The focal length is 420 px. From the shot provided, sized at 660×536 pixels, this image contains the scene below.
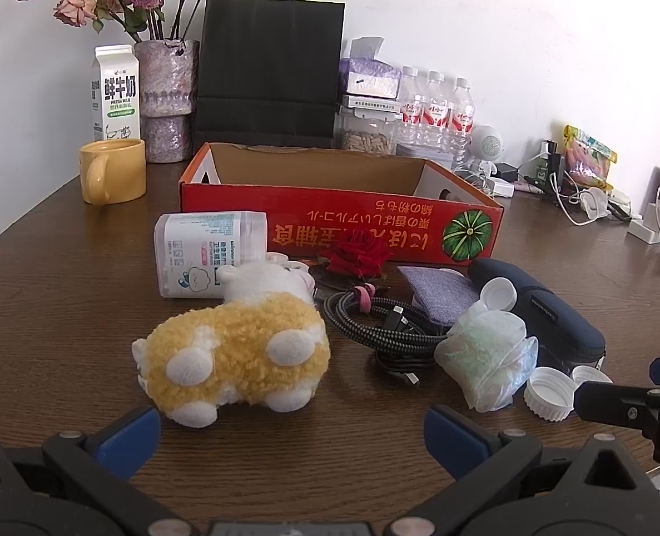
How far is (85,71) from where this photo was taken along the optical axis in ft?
2.313

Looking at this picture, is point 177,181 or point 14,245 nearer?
point 14,245

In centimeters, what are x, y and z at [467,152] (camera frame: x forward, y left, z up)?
(88.6, -31.5, 26.6)

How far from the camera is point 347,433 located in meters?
0.215

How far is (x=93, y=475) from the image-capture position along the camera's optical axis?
0.217 feet

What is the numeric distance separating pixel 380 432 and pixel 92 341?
20.2cm

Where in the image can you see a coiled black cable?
(379, 322)

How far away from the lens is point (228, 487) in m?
0.173

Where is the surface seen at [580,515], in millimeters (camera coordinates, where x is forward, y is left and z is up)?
(53, -45, -41)

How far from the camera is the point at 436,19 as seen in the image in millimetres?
772

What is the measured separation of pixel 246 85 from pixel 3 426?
2.212 ft

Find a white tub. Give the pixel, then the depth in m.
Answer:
[209, 253], 0.292 m

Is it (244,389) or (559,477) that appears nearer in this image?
(559,477)

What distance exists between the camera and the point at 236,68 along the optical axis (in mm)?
678

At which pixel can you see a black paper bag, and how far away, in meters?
(271, 69), 0.688 meters

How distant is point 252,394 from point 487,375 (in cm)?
13.2

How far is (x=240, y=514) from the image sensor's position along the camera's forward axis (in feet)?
0.525

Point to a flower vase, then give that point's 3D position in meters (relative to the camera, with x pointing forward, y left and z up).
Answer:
(166, 97), at (0.665, 0.286, 0.314)

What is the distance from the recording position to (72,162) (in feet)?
2.576

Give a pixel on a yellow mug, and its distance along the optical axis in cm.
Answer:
(112,178), 48.4 cm

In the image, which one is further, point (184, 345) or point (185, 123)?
point (185, 123)

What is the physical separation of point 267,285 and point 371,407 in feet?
0.312

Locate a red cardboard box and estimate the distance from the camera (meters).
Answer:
(340, 214), 0.385 meters
